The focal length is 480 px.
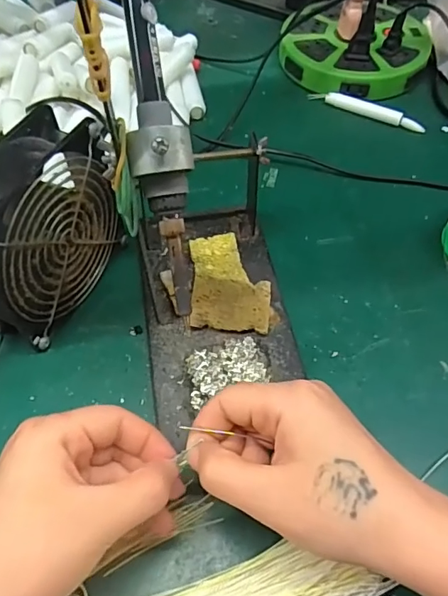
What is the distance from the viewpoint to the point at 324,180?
430 millimetres

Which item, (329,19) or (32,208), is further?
(329,19)

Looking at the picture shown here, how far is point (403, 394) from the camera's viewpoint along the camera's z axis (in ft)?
1.044

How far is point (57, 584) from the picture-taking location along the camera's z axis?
197 millimetres

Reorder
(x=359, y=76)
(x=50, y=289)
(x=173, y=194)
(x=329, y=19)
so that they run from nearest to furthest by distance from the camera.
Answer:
(x=173, y=194) < (x=50, y=289) < (x=359, y=76) < (x=329, y=19)

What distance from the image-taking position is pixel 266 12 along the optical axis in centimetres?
56.9

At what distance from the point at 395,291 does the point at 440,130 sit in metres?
0.203

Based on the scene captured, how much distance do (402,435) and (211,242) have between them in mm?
191

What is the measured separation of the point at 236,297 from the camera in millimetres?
334

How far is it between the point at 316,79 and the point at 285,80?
3.6 cm

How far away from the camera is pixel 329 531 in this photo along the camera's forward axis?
0.197 metres

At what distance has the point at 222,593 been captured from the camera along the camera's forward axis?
251mm

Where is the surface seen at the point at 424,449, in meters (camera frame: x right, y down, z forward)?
(0.125, 0.094, 0.296)

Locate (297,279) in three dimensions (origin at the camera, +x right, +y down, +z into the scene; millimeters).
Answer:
(58, -15, 369)

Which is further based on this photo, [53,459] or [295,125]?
[295,125]

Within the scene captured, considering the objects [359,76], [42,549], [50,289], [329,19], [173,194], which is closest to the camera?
[42,549]

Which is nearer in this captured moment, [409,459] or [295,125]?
[409,459]

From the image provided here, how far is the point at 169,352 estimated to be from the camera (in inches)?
12.76

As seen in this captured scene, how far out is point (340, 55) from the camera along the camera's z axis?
480 mm

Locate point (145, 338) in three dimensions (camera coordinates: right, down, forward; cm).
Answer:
(-5.6, 2.9, 34.0)

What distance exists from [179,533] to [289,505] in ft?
0.323

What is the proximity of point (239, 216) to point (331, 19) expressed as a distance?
0.963ft

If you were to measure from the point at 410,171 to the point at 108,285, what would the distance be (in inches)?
11.33
